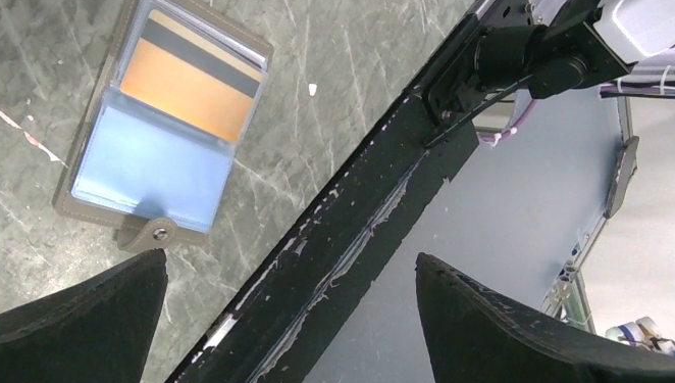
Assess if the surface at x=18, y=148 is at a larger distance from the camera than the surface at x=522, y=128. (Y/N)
N
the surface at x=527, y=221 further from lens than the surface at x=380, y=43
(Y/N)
Y
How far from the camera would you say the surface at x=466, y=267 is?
approx. 57.4 centimetres
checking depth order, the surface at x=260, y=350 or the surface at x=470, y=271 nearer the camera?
the surface at x=260, y=350
